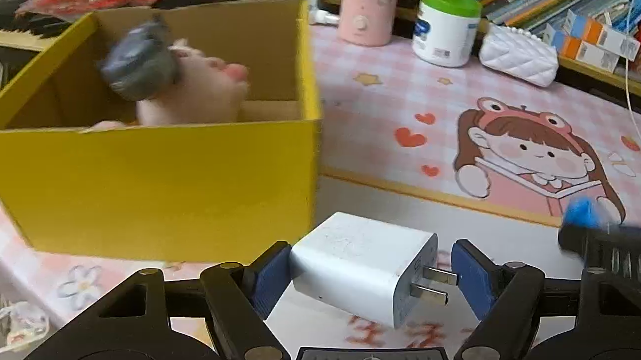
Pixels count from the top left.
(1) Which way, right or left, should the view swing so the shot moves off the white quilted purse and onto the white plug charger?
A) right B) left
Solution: B
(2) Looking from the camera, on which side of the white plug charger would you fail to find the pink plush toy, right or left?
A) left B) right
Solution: B
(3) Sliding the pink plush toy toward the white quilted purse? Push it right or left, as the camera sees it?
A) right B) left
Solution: A
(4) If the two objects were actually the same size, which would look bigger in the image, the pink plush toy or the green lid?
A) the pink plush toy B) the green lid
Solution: A
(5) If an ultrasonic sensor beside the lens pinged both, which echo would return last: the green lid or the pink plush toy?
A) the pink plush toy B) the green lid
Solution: B
